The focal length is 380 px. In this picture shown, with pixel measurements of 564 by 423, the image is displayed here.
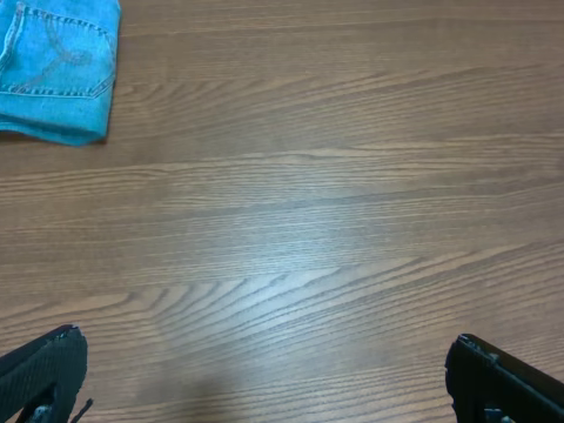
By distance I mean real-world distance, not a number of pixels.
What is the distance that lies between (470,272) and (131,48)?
0.558 m

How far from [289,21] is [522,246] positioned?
0.465 metres

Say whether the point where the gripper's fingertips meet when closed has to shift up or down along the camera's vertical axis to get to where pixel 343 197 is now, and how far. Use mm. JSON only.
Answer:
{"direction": "up", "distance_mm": 52}

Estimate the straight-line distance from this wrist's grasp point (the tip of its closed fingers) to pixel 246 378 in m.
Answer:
0.363

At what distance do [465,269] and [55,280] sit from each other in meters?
0.501

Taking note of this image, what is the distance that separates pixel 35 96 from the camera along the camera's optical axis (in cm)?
44.5

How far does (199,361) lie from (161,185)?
0.717ft

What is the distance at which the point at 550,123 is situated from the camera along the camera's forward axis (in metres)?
0.586

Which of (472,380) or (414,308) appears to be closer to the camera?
(472,380)

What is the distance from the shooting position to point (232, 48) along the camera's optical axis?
22.14 inches

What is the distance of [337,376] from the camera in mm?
435

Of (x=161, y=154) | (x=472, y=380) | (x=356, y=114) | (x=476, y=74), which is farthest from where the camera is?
(x=476, y=74)

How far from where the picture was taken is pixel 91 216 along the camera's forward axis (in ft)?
1.502

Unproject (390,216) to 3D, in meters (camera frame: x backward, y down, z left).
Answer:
(-0.506, 0.007, -0.142)

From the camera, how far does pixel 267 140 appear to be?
0.520 m

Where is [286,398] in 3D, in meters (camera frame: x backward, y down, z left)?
(-0.421, 0.207, -0.004)

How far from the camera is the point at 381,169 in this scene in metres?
0.527

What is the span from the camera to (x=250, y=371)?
0.425m

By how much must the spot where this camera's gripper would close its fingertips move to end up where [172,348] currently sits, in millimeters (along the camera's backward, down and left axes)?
(-327, 120, 119)

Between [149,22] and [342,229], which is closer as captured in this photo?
[342,229]

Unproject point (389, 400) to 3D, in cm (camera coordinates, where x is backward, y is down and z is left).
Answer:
(-43.3, 21.4, -12.1)

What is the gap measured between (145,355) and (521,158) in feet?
1.869

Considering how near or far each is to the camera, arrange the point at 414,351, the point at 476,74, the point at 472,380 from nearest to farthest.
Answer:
1. the point at 472,380
2. the point at 414,351
3. the point at 476,74

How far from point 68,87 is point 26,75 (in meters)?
0.051

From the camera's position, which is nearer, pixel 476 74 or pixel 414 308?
pixel 414 308

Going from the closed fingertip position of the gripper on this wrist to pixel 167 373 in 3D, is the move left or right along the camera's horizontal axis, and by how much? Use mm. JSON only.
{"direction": "left", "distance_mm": 122}

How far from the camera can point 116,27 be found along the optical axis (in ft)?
1.706
